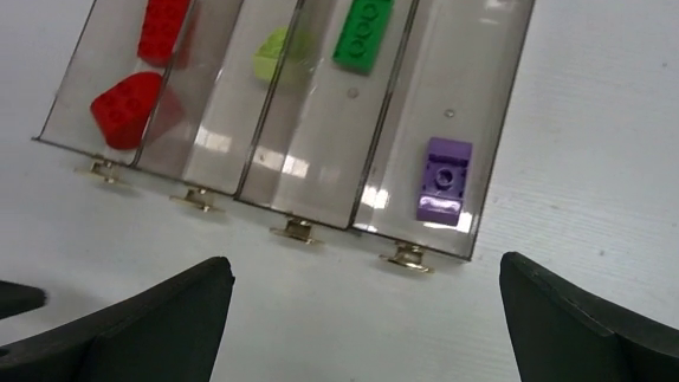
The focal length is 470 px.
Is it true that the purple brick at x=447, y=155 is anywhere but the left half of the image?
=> yes
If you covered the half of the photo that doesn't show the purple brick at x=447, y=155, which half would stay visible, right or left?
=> right
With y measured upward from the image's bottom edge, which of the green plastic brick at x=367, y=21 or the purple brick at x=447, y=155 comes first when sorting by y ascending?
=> the purple brick
